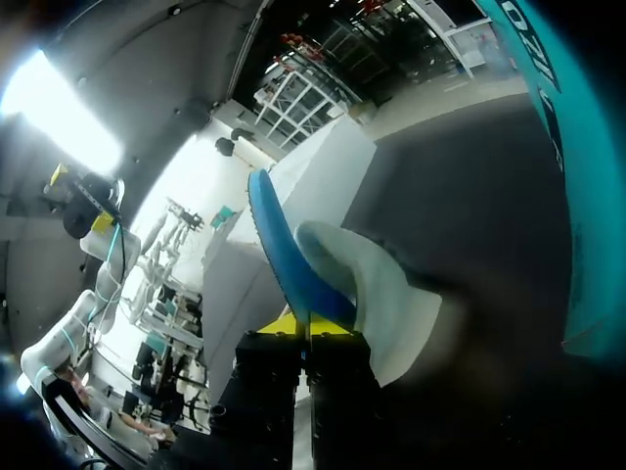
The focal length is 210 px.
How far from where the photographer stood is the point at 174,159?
12.316 ft

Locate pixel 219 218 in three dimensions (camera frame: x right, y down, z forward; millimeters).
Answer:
(-1259, -270, 2814)

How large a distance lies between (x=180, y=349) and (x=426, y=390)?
291.1 cm

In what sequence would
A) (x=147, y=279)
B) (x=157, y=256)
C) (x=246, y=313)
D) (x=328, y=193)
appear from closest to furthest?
(x=328, y=193) < (x=246, y=313) < (x=147, y=279) < (x=157, y=256)

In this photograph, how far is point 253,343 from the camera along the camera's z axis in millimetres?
74

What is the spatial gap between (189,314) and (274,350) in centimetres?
409.4

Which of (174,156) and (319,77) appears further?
(174,156)

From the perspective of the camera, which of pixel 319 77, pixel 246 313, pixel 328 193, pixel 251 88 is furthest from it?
pixel 251 88

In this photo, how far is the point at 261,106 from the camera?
14.987ft

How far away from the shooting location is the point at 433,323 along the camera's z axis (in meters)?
0.131

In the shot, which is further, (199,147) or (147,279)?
(199,147)

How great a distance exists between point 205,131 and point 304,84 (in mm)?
2590

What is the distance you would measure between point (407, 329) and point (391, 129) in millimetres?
2585

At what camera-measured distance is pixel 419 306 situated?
0.143 m

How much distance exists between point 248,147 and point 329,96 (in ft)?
8.458

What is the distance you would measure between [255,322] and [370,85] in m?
4.955

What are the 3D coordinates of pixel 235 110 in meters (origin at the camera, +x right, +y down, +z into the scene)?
(-1.818, -3.255, 4.343)

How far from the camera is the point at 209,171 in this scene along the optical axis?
164.60 inches

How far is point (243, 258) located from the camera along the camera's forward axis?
0.731 metres

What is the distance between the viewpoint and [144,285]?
4.376ft

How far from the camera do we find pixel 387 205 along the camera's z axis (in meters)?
0.260

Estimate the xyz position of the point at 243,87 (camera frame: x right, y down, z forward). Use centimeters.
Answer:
(-170.3, -403.4, 430.9)
